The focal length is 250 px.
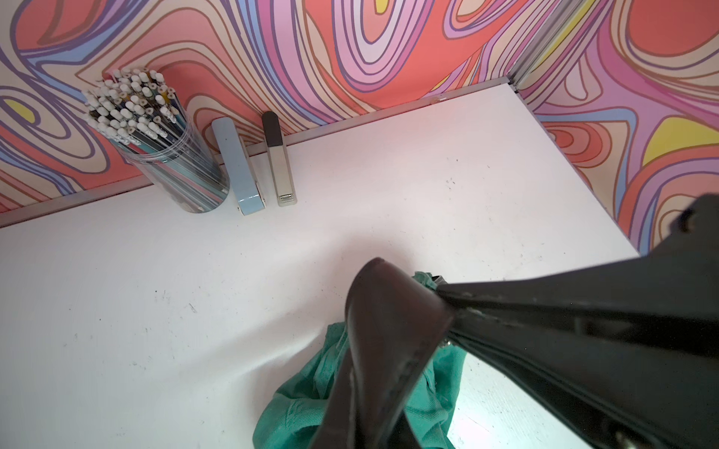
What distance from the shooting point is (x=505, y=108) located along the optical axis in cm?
61.5

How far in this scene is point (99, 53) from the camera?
11.31 inches

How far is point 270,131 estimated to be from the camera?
427 millimetres

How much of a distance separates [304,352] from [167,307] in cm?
20.5

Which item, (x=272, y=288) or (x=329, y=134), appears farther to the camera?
(x=329, y=134)

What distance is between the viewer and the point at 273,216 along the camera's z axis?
0.432 meters

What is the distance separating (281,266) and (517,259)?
0.426 meters

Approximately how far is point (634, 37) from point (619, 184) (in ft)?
0.897

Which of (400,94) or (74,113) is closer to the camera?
(74,113)

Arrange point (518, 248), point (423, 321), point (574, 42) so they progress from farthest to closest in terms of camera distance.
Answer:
point (574, 42) → point (518, 248) → point (423, 321)

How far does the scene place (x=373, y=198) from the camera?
474 mm

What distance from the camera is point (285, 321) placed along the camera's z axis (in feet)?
1.237

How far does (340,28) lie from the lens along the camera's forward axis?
1.289 feet

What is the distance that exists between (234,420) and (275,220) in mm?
265

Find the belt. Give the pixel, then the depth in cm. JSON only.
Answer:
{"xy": [388, 330], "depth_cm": 7.7}

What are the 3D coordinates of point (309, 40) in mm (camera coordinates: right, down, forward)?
(-79, -261, 386)

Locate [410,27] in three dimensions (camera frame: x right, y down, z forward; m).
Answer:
(0.087, -0.320, 0.443)

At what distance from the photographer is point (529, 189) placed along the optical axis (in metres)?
0.536
